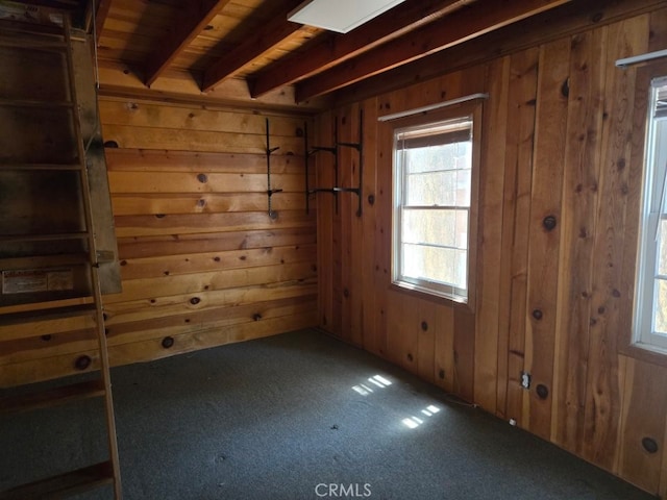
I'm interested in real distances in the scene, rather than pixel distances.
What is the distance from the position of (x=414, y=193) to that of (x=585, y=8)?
1502mm

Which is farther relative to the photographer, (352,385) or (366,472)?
(352,385)

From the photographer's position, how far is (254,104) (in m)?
3.78

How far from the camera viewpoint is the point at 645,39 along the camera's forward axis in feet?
6.14

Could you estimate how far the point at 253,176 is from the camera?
3977 mm

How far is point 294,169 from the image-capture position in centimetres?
420

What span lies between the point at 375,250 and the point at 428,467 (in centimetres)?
179

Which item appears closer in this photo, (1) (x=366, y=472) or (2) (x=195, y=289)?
(1) (x=366, y=472)

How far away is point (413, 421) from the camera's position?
262 centimetres

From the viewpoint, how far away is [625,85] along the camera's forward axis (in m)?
1.95

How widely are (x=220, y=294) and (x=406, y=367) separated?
1808 millimetres

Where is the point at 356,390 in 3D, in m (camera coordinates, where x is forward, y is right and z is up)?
(3.06, 0.17, -1.01)

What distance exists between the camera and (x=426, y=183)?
3107 mm

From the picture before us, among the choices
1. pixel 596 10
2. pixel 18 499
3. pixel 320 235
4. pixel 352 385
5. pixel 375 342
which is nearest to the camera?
pixel 18 499

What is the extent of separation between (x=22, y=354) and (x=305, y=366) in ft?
6.99

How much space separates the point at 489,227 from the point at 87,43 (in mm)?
2289

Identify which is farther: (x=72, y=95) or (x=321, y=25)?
(x=321, y=25)

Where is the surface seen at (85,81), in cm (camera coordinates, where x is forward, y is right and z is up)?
(176, -103, 70)

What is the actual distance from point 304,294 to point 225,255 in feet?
3.13

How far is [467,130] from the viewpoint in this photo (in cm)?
271

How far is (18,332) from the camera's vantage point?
314 centimetres

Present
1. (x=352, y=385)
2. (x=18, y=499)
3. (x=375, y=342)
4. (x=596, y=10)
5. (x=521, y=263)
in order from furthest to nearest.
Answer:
1. (x=375, y=342)
2. (x=352, y=385)
3. (x=521, y=263)
4. (x=596, y=10)
5. (x=18, y=499)

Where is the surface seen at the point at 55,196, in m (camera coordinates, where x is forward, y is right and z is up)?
(1.71, -1.12, 0.22)
